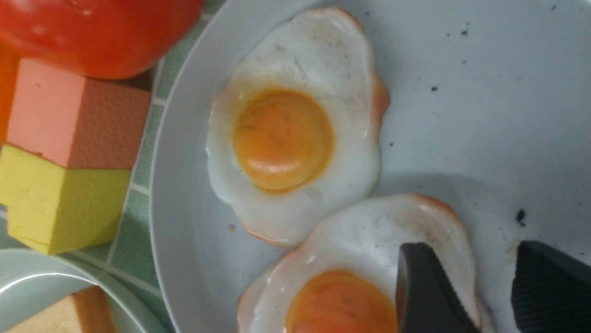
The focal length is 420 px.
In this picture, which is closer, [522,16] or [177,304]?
[522,16]

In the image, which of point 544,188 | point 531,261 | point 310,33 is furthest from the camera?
point 310,33

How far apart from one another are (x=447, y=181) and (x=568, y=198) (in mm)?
37

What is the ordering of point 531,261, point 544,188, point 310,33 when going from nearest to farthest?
point 531,261
point 544,188
point 310,33

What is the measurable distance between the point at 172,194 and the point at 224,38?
6.5 cm

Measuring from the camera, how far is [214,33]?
162 mm

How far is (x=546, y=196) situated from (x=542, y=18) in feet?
0.19

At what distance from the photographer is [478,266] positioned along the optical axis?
142 millimetres

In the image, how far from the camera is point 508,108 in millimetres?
140

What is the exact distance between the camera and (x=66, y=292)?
0.641ft

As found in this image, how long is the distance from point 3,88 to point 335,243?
0.14 meters

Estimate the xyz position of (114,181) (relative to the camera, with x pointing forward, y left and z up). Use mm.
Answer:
(184, 83, -3)

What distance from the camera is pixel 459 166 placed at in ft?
0.47

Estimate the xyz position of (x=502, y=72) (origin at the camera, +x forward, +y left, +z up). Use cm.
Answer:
(14.1, -6.6, 3.4)

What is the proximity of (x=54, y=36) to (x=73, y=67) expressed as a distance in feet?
0.06

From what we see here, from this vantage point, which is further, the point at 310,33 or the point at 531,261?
the point at 310,33

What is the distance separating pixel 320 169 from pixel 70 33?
0.09m

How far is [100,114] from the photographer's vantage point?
167 millimetres

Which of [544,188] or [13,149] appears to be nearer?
[544,188]

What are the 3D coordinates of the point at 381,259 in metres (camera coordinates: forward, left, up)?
(0.149, -0.027, -0.030)

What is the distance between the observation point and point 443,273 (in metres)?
0.10

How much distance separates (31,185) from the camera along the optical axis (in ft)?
0.54

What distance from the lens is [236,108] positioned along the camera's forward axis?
0.546ft
